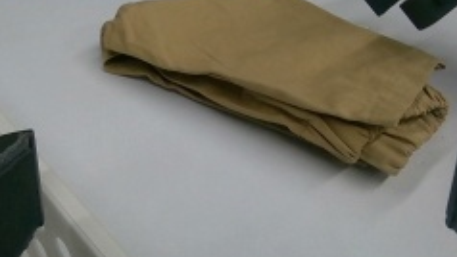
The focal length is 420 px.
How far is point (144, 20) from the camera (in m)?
0.322
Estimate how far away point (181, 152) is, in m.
0.253
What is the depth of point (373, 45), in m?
0.325
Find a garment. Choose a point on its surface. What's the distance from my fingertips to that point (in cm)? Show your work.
Where the fingertips would meet: pixel (243, 144), depth ~ 11.4 cm
Garment: pixel (281, 68), depth ~ 29.2 cm
Ahead = object depth - fingertip depth = 29.2 - 11.4 = 17.8 cm
Right of the fingertips ~ 4.2 cm
Down from the fingertips ~ -4.2 cm
Straight-line distance = sqrt(ahead**2 + right**2 + down**2) = sqrt(17.8**2 + 4.2**2 + (-4.2)**2) = 18.8 cm
